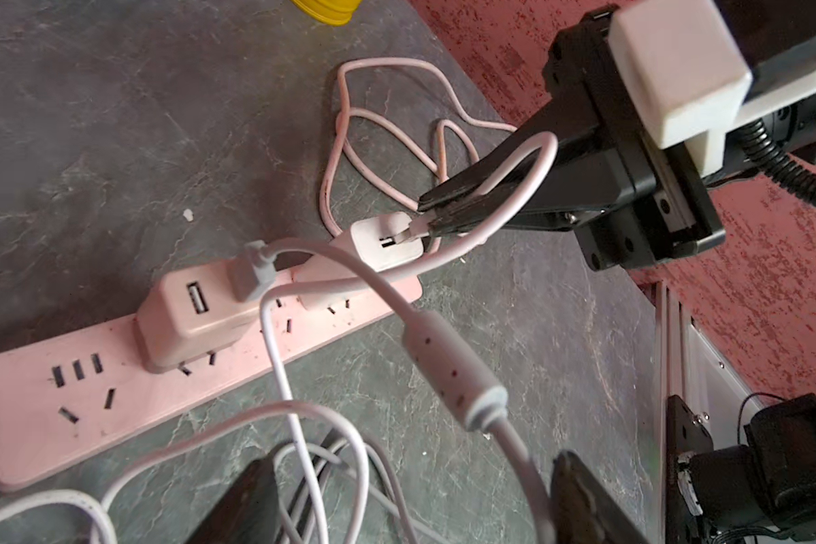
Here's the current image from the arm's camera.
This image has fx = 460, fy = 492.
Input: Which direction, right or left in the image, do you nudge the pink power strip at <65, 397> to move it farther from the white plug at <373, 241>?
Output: Left.
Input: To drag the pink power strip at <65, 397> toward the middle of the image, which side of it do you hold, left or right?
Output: Right.
